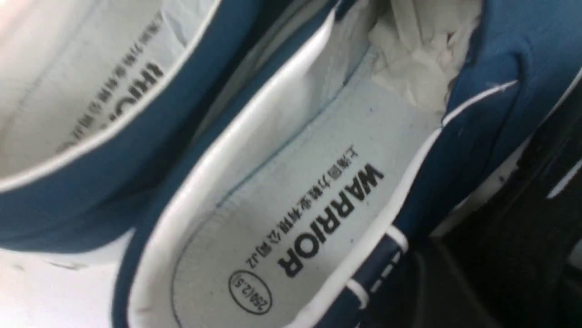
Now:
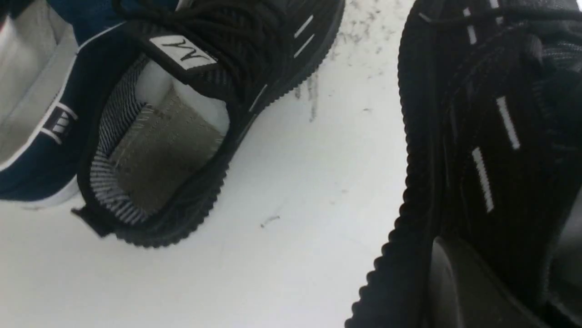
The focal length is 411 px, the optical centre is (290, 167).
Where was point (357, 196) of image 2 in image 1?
out of view
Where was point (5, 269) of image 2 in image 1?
out of view
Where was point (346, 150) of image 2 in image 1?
out of view
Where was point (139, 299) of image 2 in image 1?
out of view
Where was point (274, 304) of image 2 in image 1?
out of view
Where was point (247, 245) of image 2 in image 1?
out of view
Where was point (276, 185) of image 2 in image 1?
out of view
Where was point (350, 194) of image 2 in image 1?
out of view
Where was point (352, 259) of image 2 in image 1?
out of view
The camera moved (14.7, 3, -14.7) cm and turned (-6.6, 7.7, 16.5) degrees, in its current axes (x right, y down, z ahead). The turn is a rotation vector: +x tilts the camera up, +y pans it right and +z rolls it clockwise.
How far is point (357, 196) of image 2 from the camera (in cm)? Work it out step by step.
In image 1: out of view, so can't triangulate
Depth by eye ~ 33.2 cm
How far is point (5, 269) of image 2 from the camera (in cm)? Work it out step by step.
In image 1: out of view, so can't triangulate
Depth by eye ~ 29.6 cm
